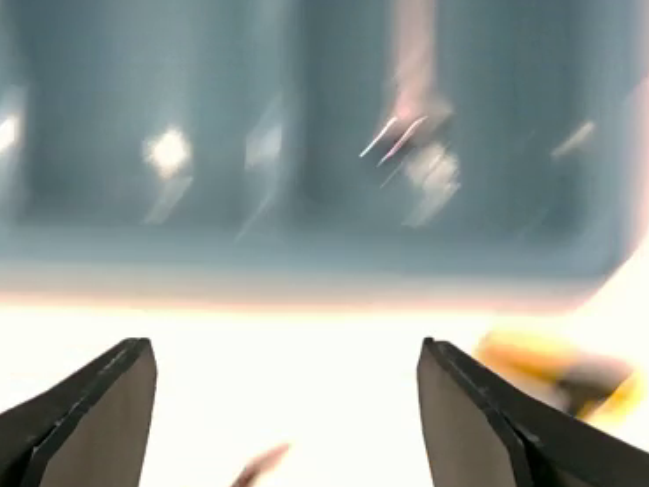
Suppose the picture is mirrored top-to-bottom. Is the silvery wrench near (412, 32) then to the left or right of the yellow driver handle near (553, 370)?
left

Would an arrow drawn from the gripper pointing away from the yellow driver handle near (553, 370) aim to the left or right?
left

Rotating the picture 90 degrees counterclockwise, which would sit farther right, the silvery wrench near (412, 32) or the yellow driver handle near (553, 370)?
the yellow driver handle

